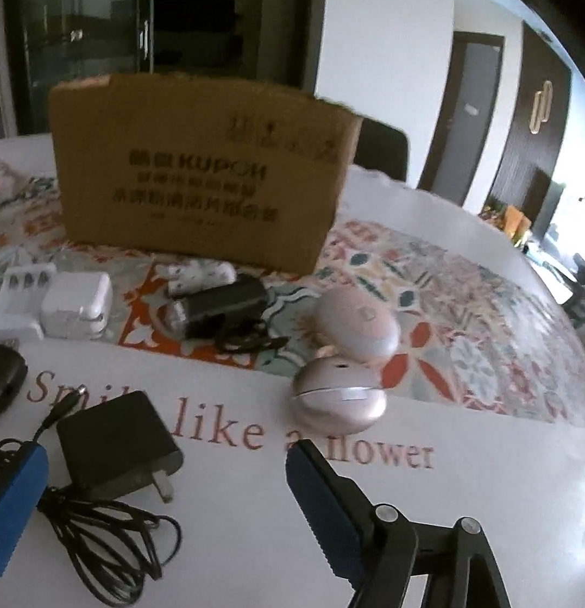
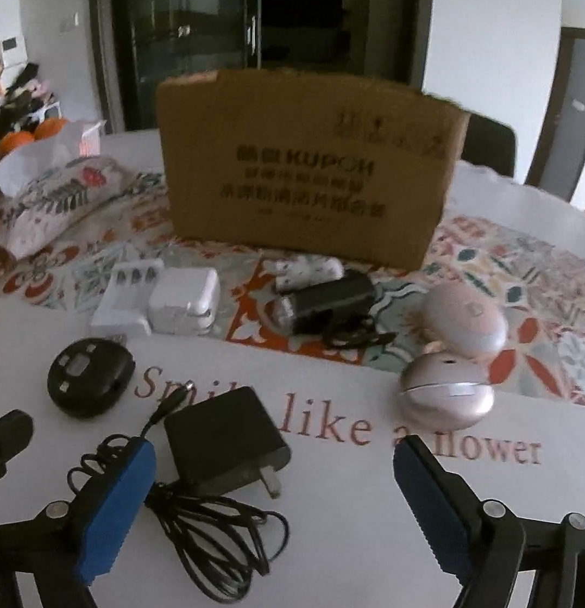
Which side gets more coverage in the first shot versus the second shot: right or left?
right
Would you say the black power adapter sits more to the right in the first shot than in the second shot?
no
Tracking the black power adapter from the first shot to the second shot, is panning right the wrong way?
no
